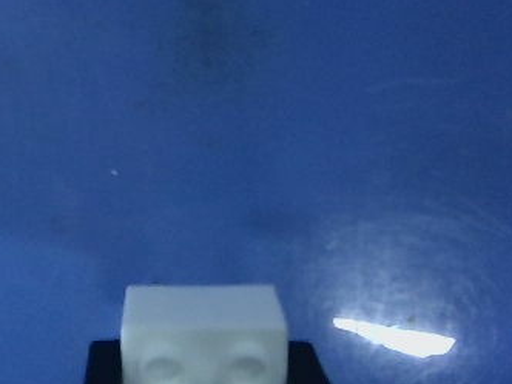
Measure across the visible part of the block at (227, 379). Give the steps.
Actual span ~ 3.0 cm
Endpoints: (121, 378), (285, 380)
Span in pixels = sqrt((285 - 121)**2 + (380 - 378)**2) = 164 px
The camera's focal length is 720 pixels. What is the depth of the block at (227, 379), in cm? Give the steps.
Depth = focal length * actual span / span in pixels = 720 * 3.0 / 164 = 13.2 cm
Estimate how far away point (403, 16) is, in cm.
17.4
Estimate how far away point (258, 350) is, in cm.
13.2
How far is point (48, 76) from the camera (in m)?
0.181
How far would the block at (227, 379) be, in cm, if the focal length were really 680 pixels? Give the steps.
Depth = focal length * actual span / span in pixels = 680 * 3.0 / 164 = 12.4 cm
